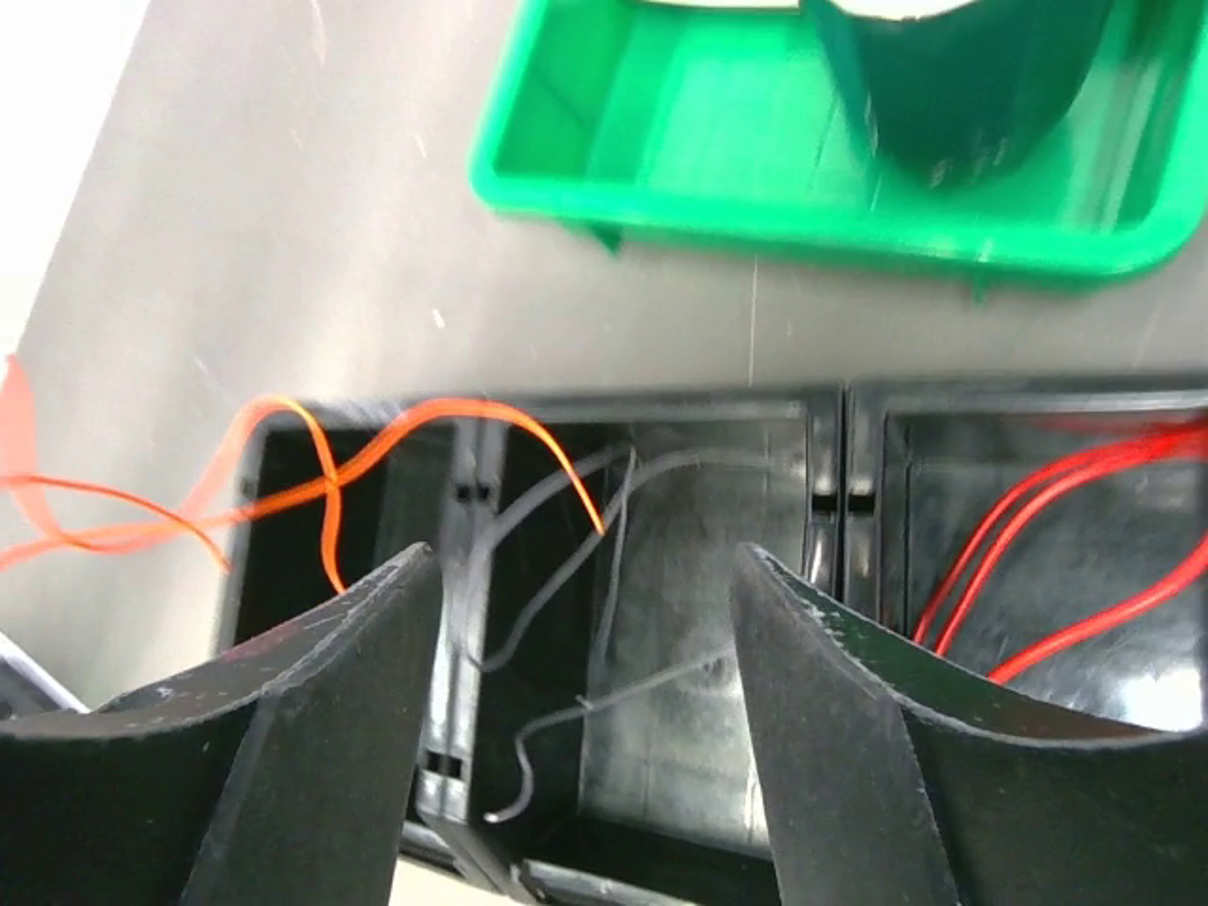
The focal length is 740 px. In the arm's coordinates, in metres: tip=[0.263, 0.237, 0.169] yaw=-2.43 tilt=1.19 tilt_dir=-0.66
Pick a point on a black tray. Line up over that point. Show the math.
Black tray: at (661, 408)
Going straight down, the gripper lands at: (767, 609)
Error right in the picture ≈ -0.011 m
Error up in the picture ≈ 0.057 m
Picture right, in the arm's axes = (cos(yaw), sin(yaw)) = (cos(-2.43), sin(-2.43)) = (-0.757, -0.653)
Picture up, in the arm's axes = (-sin(yaw), cos(yaw)) = (0.653, -0.757)
Move = error right * picture right + error up * picture up = -0.011 * (-0.757, -0.653) + 0.057 * (0.653, -0.757) = (0.046, -0.036) m
Goal = tip + move = (0.263, 0.237) + (0.046, -0.036) = (0.309, 0.201) m
Distance to move = sqrt(0.046^2 + (-0.036)^2) = 0.058 m
Lined up before the move (within 0.02 m)? 0.058 >= 0.02, so no
